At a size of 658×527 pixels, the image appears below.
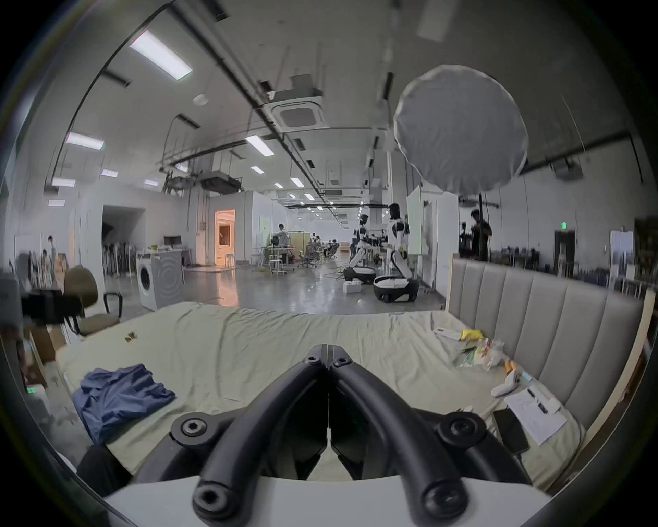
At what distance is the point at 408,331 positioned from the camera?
875 mm

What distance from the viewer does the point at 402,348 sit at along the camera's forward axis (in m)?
0.721

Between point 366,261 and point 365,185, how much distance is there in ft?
13.814

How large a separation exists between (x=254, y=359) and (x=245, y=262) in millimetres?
7053

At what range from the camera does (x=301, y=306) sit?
3.024 meters

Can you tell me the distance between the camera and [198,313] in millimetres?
1181

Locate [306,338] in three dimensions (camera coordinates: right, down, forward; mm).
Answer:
(-106, 356, 874)

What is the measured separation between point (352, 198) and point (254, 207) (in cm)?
386.4

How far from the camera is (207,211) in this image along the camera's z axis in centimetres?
692.3

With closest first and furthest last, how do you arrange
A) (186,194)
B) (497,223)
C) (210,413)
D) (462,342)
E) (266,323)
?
1. (210,413)
2. (462,342)
3. (266,323)
4. (497,223)
5. (186,194)

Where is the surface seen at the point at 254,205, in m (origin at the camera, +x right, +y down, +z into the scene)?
(-2.915, -2.241, 6.972)

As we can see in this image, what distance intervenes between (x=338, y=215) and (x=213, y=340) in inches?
277.52

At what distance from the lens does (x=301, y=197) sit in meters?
7.487

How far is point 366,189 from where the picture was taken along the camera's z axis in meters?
7.312

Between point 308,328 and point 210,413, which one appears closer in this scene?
point 210,413

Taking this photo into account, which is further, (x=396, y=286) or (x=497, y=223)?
(x=497, y=223)

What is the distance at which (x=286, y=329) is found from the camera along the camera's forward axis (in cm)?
98.5

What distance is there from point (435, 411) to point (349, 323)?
2.311 feet

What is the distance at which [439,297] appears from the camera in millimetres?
2878

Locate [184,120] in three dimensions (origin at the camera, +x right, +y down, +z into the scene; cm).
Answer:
(-425.7, -419.0, 358.1)

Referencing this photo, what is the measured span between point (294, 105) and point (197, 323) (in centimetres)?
337.2

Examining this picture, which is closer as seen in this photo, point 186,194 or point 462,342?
point 462,342

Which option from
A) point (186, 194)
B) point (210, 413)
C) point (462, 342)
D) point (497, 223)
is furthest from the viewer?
point (186, 194)
